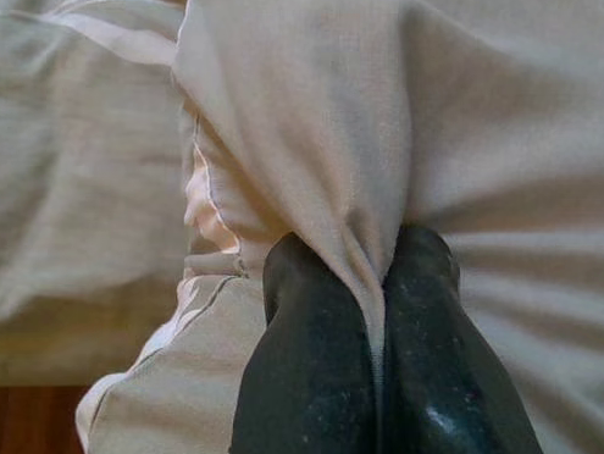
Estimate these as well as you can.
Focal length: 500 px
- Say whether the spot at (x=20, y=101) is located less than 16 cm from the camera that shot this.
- No.
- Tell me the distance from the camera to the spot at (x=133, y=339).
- 25.5 cm.
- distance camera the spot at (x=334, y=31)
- 9.4 cm.
